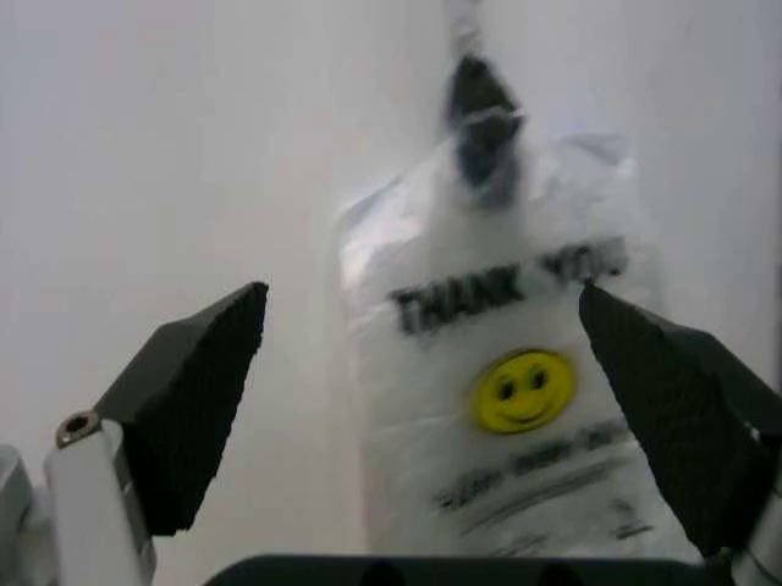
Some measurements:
What size is the yellow smiley at <526, 390> along its longest edge? Give it in centimetres. A rough figure will do.

roughly 11 centimeters

What distance is the yellow smiley at <526, 390> from the camera at? Give it in centimetres. A rough figure will do.

roughly 40 centimeters

